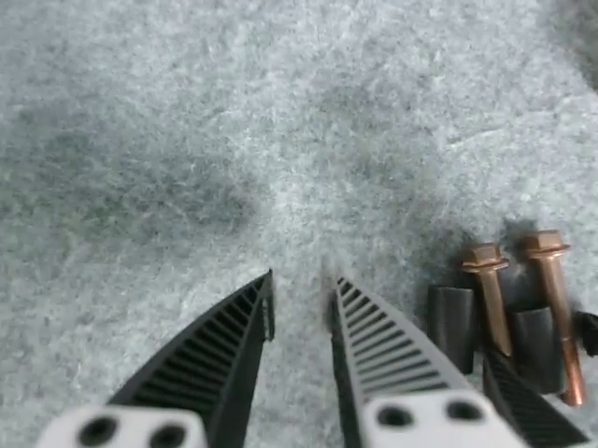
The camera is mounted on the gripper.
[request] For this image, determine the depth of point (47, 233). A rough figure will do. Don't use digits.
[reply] Seventeen centimetres
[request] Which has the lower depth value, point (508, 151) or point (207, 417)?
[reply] Point (207, 417)
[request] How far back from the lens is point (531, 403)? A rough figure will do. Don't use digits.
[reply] Thirteen centimetres
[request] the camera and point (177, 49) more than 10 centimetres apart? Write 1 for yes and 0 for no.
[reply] 1
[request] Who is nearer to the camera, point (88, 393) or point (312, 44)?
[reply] Point (88, 393)
